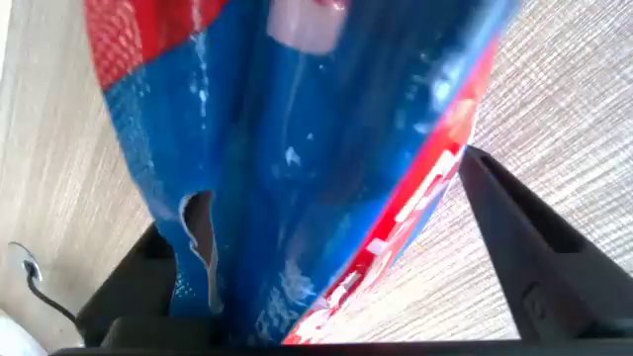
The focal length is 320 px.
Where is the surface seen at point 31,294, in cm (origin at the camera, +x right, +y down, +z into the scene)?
(-36.1, 15.2, 40.9)

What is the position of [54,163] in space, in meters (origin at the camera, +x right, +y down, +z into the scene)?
(-0.244, -0.011, 0.302)

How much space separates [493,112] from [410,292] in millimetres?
111

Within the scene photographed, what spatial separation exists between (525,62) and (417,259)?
0.11 meters

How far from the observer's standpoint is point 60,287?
0.37 metres

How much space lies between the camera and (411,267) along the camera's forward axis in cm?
18.8

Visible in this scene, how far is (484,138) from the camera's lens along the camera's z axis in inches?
6.10

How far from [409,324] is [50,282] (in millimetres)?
410

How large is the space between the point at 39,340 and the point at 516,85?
61.9 cm

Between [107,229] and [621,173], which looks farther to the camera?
[107,229]

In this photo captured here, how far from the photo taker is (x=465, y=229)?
170 mm

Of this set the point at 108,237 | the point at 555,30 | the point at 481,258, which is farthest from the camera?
the point at 108,237

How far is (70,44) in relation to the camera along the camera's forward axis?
9.67 inches

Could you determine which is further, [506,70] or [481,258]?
[481,258]

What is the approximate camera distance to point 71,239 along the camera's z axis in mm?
328

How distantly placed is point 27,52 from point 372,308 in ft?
1.12

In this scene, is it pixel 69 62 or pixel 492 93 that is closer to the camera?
pixel 492 93

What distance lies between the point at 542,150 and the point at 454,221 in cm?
5.3

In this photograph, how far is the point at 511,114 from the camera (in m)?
0.15

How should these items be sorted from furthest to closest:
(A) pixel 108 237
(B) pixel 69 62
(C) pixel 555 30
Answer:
(A) pixel 108 237
(B) pixel 69 62
(C) pixel 555 30

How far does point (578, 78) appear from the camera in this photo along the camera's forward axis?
0.14 meters

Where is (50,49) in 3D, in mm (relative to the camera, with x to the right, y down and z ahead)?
(-211, -100, 257)

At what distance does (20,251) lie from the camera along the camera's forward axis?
0.38 metres
